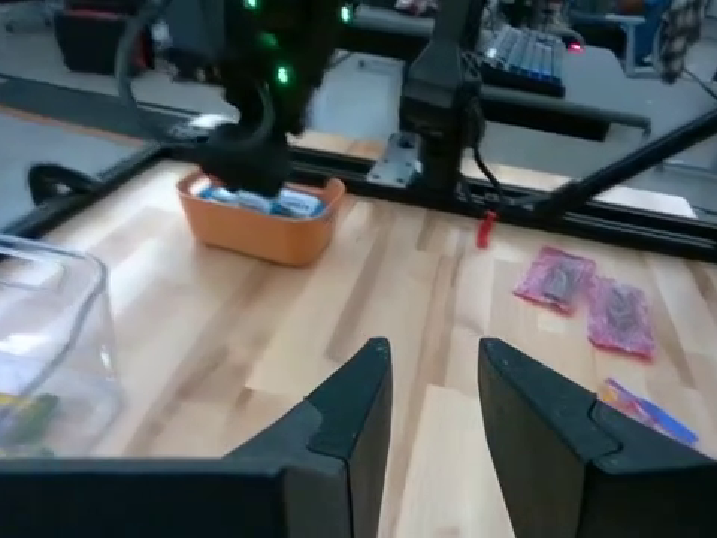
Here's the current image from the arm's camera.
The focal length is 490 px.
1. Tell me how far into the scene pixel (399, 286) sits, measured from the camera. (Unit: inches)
It's roughly 18.7 in from the lens.
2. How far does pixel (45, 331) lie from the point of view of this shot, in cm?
Roughly 40.0 cm from the viewpoint.
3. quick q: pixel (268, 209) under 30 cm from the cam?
no
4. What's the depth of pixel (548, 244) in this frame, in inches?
I'd estimate 21.9 in.
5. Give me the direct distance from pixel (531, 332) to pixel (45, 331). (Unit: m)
Close to 0.406 m.
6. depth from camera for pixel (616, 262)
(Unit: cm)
Pixel (616, 262) sits about 53.4 cm away.
